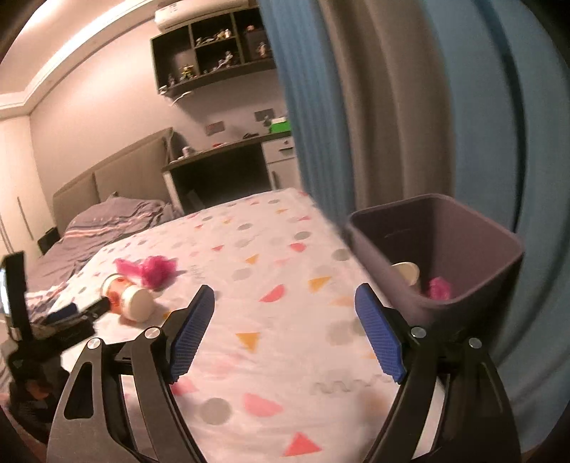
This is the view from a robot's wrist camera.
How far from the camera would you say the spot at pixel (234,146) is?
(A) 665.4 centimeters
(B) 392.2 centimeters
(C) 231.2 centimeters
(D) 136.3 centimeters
D
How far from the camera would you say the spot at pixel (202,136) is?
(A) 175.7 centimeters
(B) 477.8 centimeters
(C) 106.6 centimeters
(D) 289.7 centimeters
A
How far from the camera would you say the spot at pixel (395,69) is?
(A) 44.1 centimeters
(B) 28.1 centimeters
B
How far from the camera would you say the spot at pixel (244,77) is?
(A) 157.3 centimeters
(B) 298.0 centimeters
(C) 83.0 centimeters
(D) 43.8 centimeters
A
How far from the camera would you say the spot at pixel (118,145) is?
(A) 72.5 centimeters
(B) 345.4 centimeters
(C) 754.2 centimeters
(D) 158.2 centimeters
D
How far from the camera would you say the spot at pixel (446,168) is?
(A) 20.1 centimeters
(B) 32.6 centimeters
B
